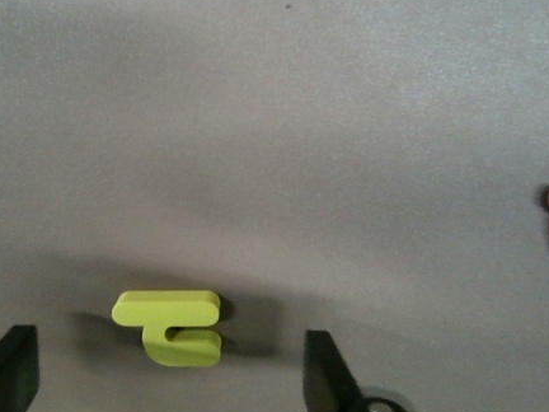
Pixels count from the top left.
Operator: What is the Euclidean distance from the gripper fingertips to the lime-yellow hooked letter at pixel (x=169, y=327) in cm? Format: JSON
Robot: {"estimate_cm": 1.4}
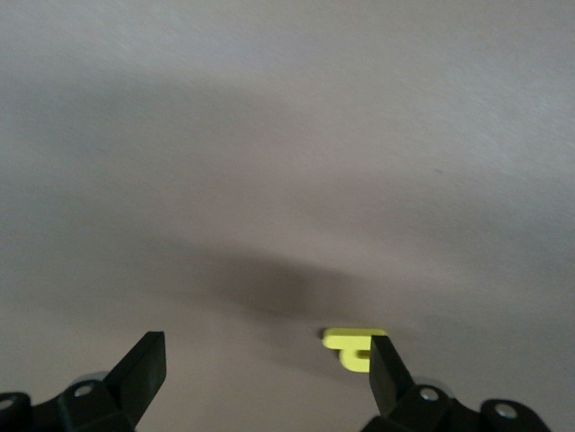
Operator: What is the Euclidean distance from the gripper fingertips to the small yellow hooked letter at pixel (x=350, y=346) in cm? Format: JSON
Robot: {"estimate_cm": 5.1}
